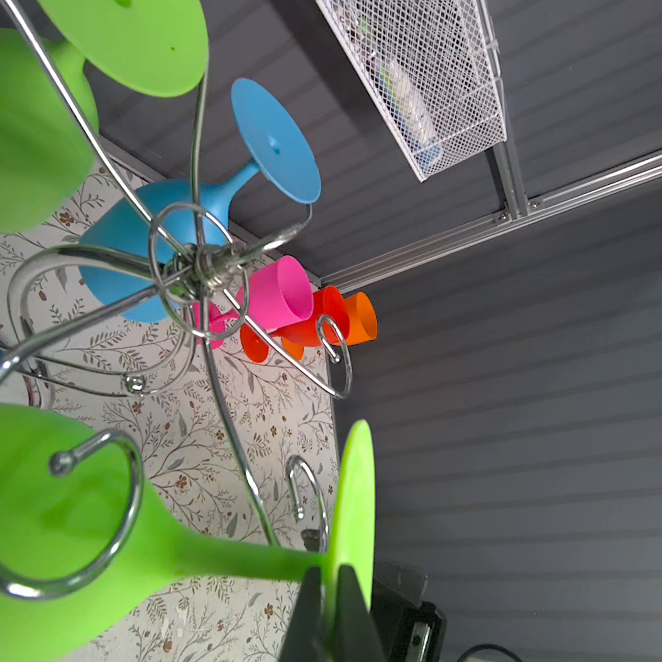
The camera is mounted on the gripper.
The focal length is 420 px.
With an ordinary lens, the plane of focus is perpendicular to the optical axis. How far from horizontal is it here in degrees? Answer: roughly 64°
